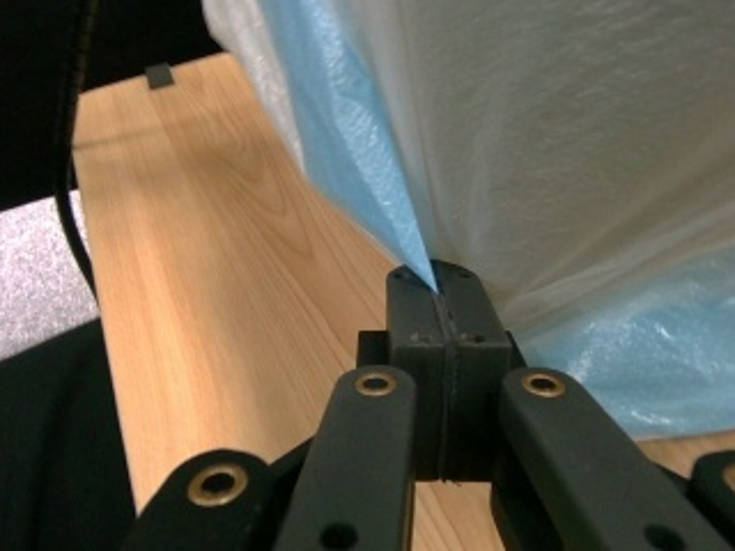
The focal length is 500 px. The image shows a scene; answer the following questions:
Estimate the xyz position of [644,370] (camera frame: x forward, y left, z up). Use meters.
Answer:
(0.145, -0.082, -0.028)

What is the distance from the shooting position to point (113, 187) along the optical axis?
31.9 centimetres

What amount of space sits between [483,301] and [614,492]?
46 millimetres

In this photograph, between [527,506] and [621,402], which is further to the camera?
[621,402]

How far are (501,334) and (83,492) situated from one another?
240mm

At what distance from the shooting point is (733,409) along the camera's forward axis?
0.152 metres

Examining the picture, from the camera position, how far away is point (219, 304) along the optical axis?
235mm

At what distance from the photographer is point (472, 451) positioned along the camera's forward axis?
80 millimetres

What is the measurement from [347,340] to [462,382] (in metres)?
0.134

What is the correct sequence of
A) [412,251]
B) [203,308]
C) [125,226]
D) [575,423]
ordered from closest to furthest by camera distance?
[575,423] < [412,251] < [203,308] < [125,226]

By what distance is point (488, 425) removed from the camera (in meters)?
0.079

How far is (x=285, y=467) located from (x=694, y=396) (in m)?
0.140

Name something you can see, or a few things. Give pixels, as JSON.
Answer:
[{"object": "blue band", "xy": [382, 219]}]

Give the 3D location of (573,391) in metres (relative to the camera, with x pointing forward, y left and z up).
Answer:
(0.067, -0.028, -0.016)

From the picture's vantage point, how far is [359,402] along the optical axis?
0.066 meters

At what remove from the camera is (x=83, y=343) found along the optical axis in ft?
0.975

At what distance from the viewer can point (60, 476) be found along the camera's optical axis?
243mm

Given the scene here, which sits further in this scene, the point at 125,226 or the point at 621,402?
the point at 125,226
